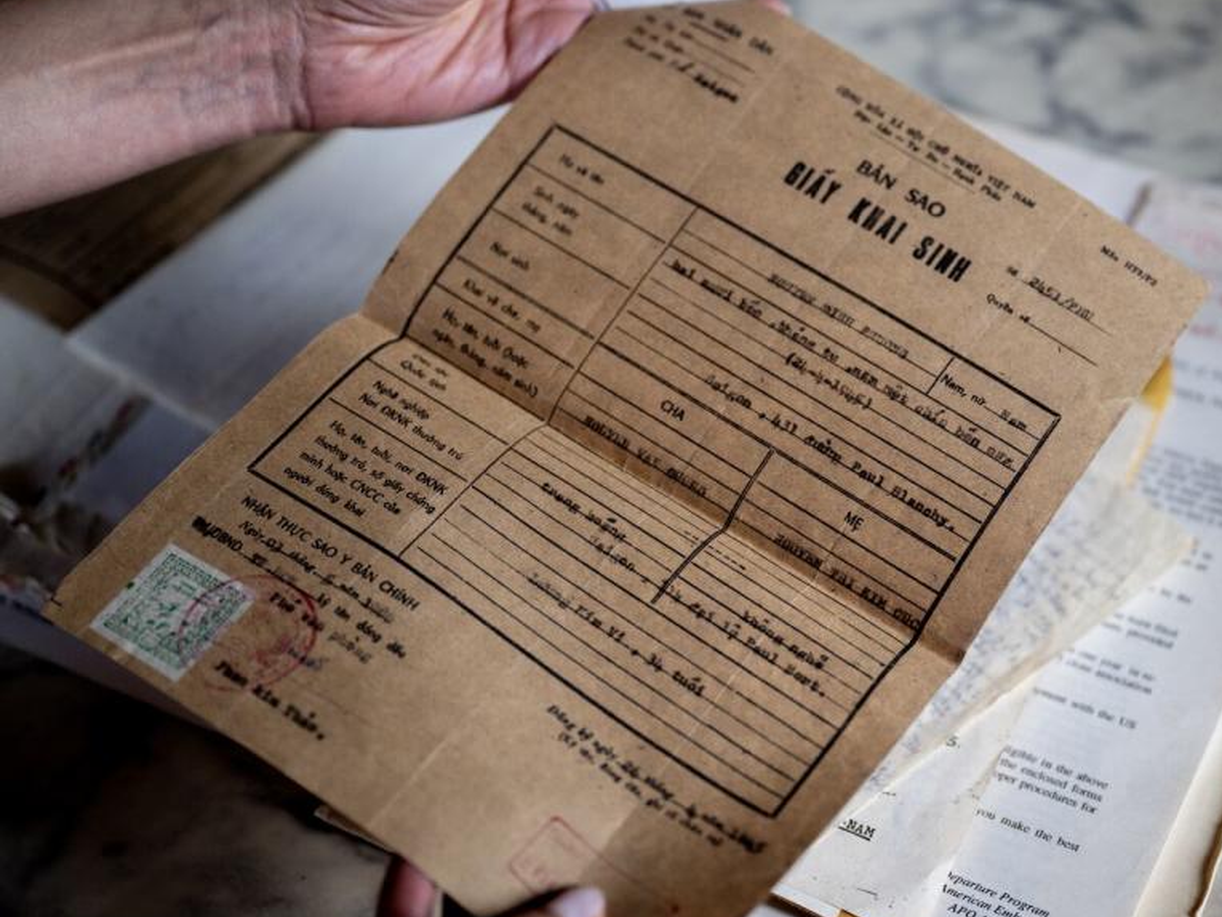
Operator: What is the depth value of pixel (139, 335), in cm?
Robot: 62.2
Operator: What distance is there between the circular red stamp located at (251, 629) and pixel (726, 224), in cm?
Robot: 16.1
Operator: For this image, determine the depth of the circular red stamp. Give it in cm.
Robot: 48.3
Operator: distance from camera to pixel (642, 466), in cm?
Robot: 51.8
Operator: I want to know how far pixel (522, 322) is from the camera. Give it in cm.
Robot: 53.3
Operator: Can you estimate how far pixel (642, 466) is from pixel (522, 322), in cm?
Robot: 5.2
